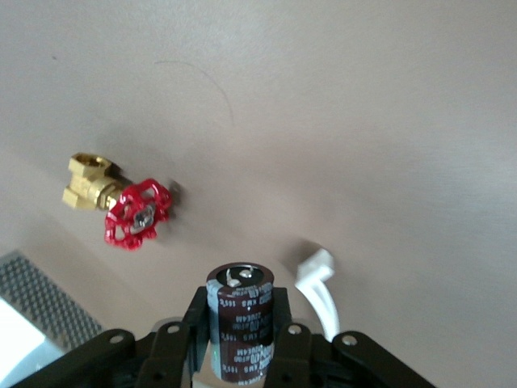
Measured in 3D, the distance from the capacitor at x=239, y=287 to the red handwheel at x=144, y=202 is 97 millimetres.
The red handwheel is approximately 47 millimetres in width.
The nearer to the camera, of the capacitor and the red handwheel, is the capacitor.
